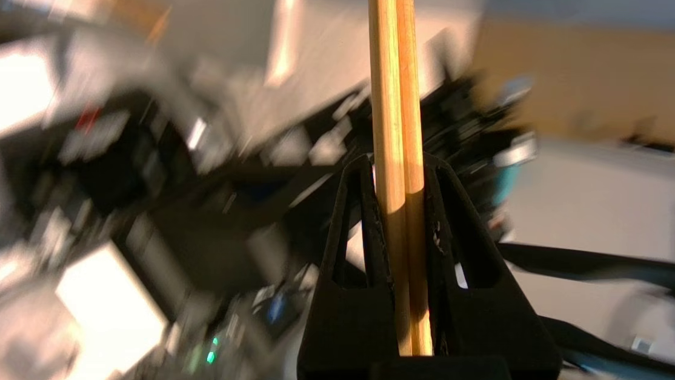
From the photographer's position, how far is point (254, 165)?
0.50m

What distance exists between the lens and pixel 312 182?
1.222 ft

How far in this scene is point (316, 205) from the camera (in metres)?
0.35

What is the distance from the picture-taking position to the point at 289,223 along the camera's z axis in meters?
0.34

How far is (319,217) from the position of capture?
1.167 ft
